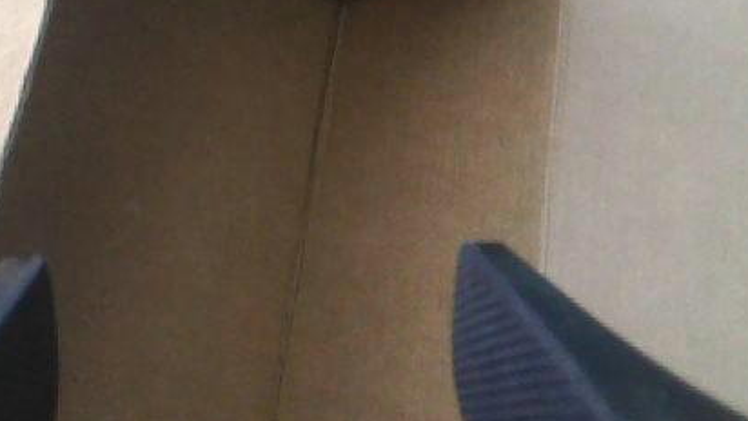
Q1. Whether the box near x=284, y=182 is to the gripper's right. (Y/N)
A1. Y

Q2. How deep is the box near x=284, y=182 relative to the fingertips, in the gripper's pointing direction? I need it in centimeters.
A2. Something like 21.8 cm.

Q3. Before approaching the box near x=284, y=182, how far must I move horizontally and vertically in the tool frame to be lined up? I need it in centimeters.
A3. Shift 1.7 cm to the right and 9.3 cm down.

